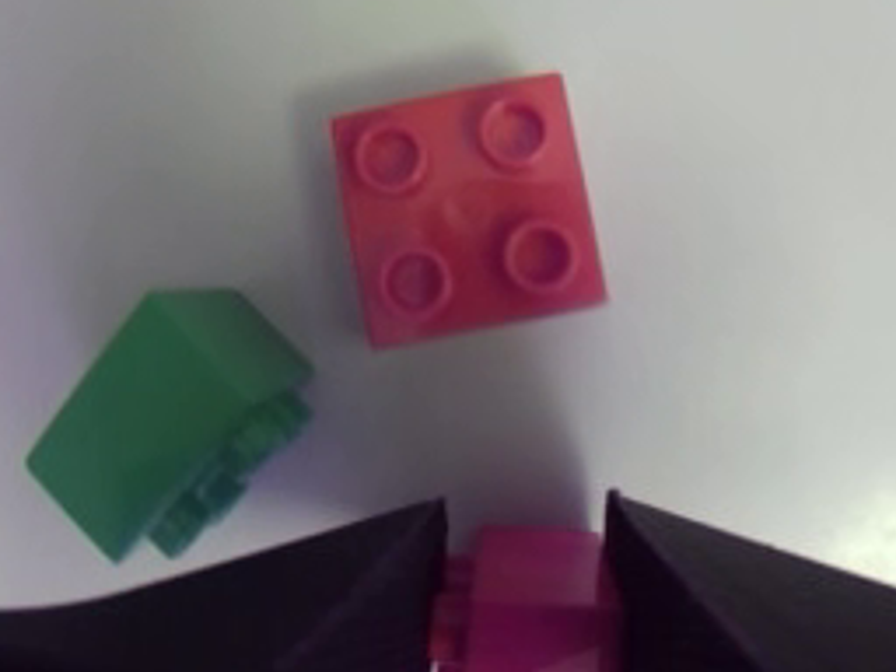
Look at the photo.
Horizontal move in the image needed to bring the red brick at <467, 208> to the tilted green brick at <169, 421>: left.
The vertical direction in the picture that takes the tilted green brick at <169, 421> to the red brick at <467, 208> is up.
